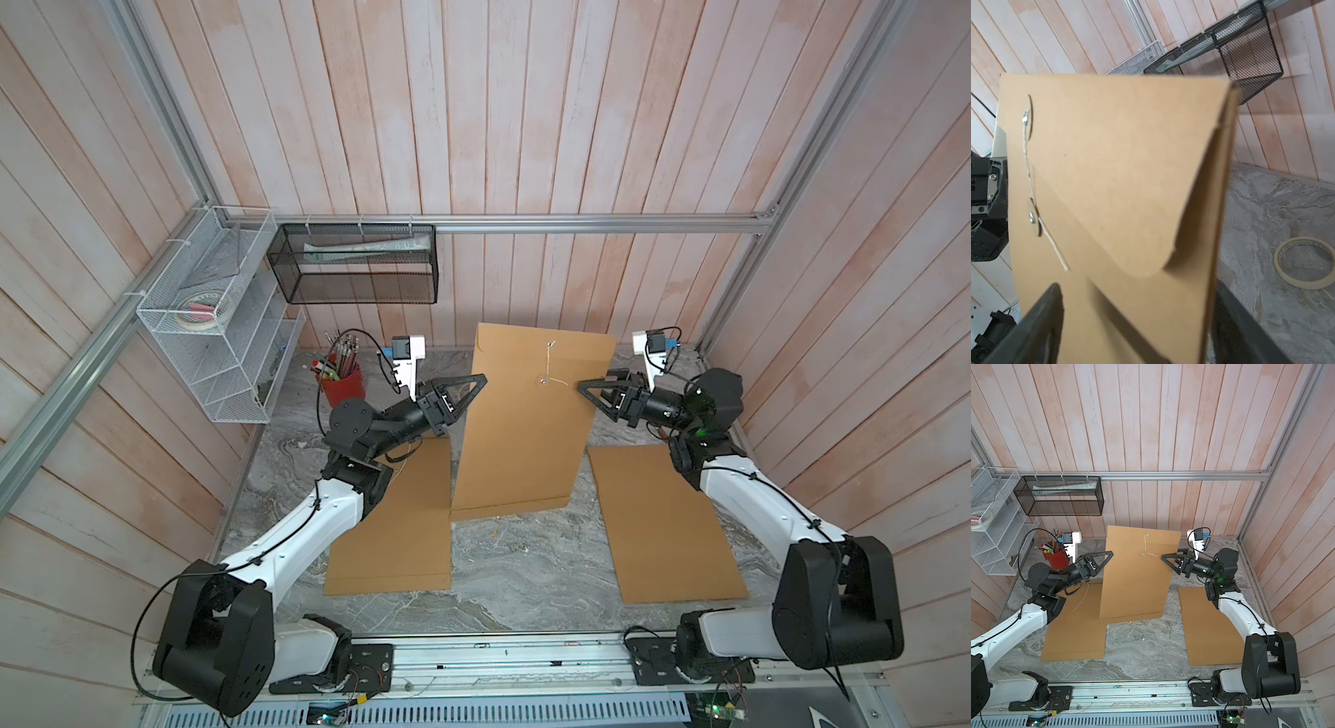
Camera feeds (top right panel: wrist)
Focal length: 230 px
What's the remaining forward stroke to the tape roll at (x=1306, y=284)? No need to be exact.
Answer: 188 millimeters more.
